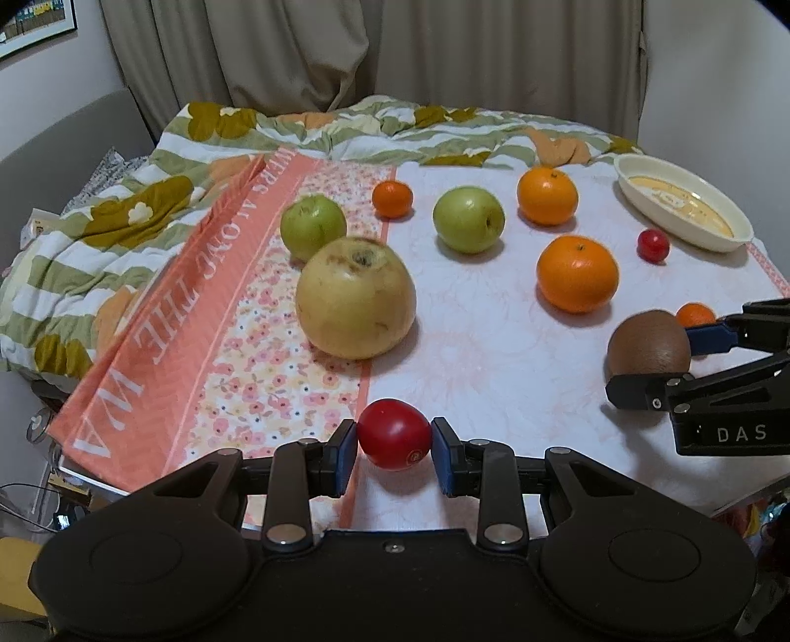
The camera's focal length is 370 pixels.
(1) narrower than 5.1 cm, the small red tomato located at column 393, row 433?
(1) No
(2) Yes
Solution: (2) Yes
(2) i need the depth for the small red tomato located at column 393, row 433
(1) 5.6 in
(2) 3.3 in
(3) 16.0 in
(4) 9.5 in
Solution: (1) 5.6 in
